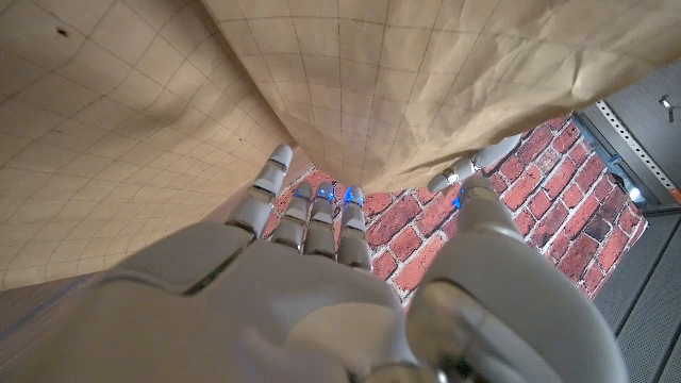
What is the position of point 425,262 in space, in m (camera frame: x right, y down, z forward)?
(0.219, 0.157, 0.645)

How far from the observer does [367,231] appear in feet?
2.130

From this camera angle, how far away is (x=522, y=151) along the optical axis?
785 mm

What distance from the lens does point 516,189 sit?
0.752 m

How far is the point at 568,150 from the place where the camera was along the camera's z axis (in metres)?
0.829

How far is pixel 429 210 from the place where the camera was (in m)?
0.676

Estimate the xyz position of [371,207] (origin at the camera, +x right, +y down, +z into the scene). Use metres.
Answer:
(0.073, 0.020, 0.644)

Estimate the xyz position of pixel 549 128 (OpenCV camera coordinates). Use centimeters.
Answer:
(71.6, -23.2, 82.7)

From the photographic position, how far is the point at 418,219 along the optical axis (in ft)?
2.179

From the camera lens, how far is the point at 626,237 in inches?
31.85

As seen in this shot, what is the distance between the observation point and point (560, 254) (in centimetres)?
74.2

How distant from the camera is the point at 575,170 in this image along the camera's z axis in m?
0.819
